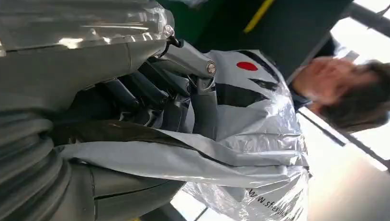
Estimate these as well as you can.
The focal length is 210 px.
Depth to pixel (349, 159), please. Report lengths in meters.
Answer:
The image puts pixel (349, 159) at a depth of 1.83 meters.
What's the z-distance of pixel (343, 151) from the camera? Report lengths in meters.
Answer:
Looking through the camera, pixel (343, 151) is about 1.85 meters away.
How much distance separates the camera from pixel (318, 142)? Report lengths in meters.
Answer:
Along the camera's viewing axis, pixel (318, 142) is 1.96 meters out.
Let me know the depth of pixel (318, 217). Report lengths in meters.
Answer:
The camera depth at pixel (318, 217) is 1.91 meters.
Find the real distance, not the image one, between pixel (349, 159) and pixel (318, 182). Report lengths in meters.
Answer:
The distance from pixel (349, 159) to pixel (318, 182) is 0.35 meters.
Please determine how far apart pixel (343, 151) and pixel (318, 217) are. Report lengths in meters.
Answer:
In the real scene, pixel (343, 151) and pixel (318, 217) are separated by 0.67 meters, point to point.
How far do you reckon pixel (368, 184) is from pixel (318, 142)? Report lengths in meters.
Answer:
As the crow flies, pixel (368, 184) to pixel (318, 142) is 0.52 meters.
